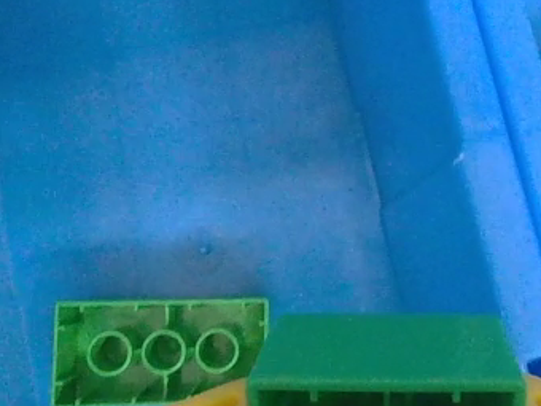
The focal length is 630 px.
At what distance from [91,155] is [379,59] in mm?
112

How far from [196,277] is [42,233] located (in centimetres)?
5.4

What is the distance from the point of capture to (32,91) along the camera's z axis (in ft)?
0.76

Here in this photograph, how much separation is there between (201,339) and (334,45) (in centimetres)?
11.3

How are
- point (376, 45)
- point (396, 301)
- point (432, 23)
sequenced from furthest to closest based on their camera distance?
point (396, 301) > point (376, 45) > point (432, 23)

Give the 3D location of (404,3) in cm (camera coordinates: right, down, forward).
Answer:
(2.9, -4.3, 13.0)

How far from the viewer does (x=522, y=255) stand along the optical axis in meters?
0.11

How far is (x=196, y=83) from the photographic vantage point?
0.23 meters

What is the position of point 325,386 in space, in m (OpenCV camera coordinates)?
(0.006, 0.020, 0.067)

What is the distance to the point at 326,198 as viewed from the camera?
222 millimetres

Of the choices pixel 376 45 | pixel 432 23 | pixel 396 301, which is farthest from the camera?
pixel 396 301

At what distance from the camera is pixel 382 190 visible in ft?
0.69

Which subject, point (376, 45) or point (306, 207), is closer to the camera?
point (376, 45)

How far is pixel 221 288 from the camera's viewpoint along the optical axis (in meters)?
0.22

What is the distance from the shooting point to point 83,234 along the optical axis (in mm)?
226

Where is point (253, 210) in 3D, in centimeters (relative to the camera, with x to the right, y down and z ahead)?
(-0.5, 0.3, 22.3)

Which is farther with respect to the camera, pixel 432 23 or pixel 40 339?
pixel 40 339

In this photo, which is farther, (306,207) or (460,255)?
(306,207)

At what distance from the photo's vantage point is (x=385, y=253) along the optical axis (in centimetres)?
21.8

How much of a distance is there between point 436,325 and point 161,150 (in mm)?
164

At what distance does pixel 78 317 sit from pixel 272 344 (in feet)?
0.47

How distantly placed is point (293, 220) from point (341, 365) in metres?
0.15

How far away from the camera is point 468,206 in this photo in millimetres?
114
